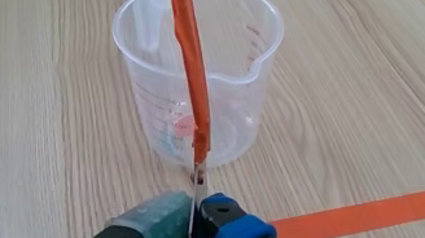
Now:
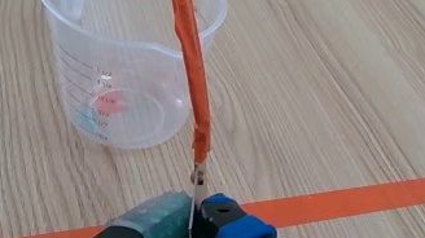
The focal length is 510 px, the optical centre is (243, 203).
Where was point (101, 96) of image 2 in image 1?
[175, 123]
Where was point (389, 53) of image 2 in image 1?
out of view
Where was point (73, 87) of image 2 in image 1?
[150, 116]
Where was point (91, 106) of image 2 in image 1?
[169, 132]
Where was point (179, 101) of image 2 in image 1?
[249, 119]
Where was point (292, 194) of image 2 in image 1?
[361, 201]
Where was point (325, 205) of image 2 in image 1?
[396, 209]
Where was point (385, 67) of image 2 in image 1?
out of view
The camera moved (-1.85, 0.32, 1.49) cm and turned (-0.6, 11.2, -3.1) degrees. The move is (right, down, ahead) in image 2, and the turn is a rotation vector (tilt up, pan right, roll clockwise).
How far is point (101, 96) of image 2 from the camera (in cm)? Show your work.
In image 1: (175, 123)
Lens distortion: small
Corrected for the turn = (175, 123) rotated by (0.6, -11.2, 3.1) degrees = (74, 107)
Parallax in x = 74 - 101 = -27 px
Pixels from centre = 74 - 243 = -169 px
Depth = (focal length · move right - pixels from centre · move ahead) / parallax = (510 · (-1.85) - (-169) · 1.49) / (-27) = (-943.5 - (-251.81)) / (-27) = -691.69 / (-27) = 25.6 cm
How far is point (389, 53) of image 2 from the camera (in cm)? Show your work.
In image 1: out of view, so can't triangulate
Depth ≈ 42.9 cm
